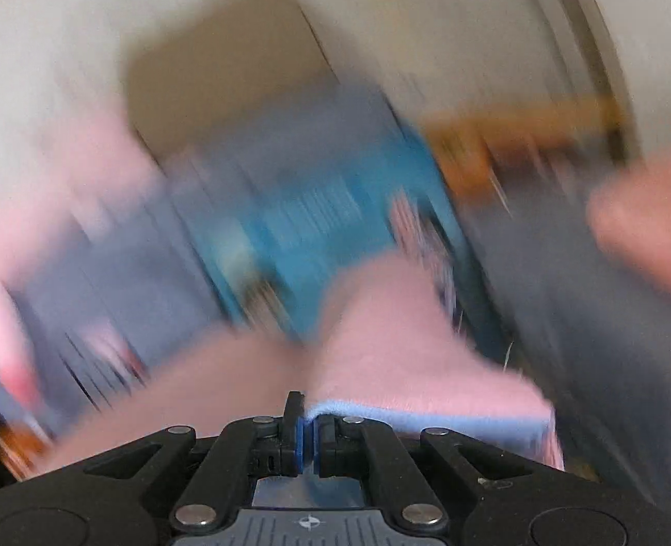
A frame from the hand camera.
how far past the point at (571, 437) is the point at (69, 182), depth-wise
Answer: roughly 25.1 cm
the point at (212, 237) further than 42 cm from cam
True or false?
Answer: true
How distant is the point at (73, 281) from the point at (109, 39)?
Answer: roughly 54.3 cm
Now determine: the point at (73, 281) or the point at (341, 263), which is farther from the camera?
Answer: the point at (73, 281)
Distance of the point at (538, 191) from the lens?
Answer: roughly 52.6 cm
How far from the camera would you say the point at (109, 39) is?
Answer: roughly 62.3 cm
